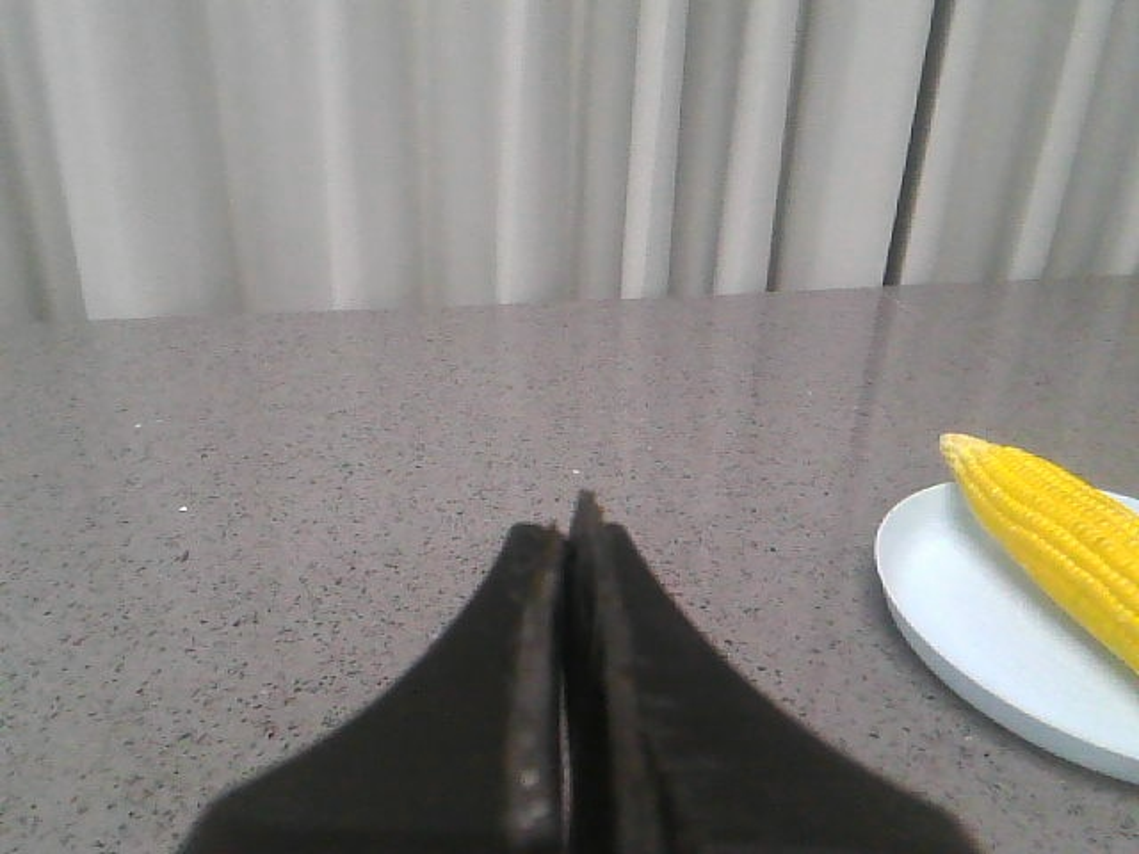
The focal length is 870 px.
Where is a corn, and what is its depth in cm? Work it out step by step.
Pixel: (1074, 538)
Opposite edges: (1026, 570), (1096, 489)
Apparent size = √((1096 - 1026)² + (570 - 489)²) = 107 px
Real size ≈ 4.7 cm
Distance = focal length × real size / apparent size = 870 × 4.7 / 107 = 38.2 cm
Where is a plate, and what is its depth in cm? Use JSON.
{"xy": [1009, 653], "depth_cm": 35.4}
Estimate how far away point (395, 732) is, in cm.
6.7
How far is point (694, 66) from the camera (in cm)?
69.0
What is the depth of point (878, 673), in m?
0.34
